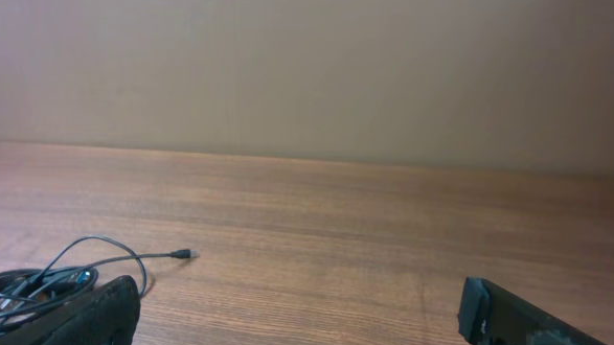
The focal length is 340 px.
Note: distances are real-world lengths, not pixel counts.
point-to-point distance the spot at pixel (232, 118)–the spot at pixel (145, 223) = 10 inches.
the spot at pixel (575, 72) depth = 21 inches.
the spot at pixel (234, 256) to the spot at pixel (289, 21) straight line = 15 inches.
